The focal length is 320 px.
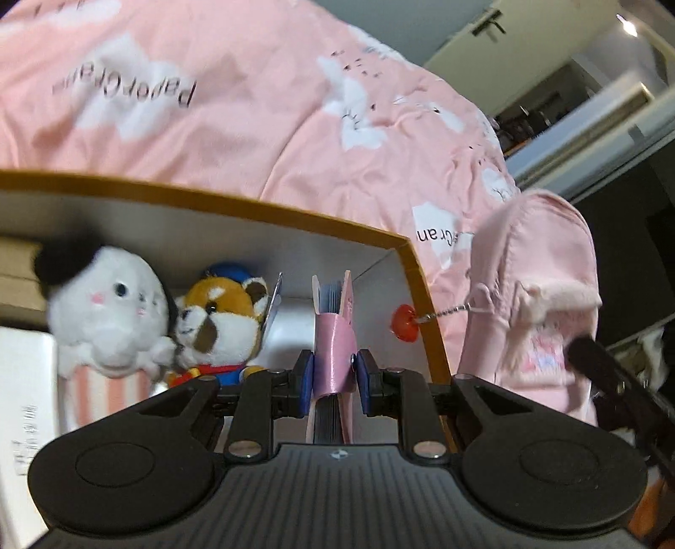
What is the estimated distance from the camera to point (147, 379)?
148 millimetres

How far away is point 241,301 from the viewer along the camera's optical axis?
7.55 inches

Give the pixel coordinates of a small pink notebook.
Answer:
(333,334)

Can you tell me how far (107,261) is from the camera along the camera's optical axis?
0.441 ft

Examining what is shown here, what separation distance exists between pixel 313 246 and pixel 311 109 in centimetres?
22.0

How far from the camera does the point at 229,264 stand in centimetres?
20.7

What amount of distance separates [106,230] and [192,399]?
126 mm

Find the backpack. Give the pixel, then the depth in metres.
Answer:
(536, 296), 0.115 metres

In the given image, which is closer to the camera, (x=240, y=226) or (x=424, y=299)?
(x=240, y=226)

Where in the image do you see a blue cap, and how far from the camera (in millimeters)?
(230, 272), 207 millimeters

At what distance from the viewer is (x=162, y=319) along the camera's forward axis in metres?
0.164

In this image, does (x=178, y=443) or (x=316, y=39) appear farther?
(x=316, y=39)

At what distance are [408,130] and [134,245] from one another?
56.3 cm

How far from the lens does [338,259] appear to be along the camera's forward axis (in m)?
0.235

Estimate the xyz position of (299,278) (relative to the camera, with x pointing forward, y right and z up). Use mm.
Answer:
(249, -30, 3)

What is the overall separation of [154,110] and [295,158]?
15.9 cm

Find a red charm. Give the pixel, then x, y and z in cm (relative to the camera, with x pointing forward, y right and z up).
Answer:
(406, 323), at (22.8, 5.1, -3.1)

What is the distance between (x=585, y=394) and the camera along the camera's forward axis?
122mm

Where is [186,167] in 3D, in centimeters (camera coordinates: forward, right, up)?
(25.3, -14.0, 10.6)

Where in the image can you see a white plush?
[110, 321]

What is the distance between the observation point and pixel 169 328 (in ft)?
0.572

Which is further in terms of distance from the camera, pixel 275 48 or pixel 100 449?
pixel 275 48
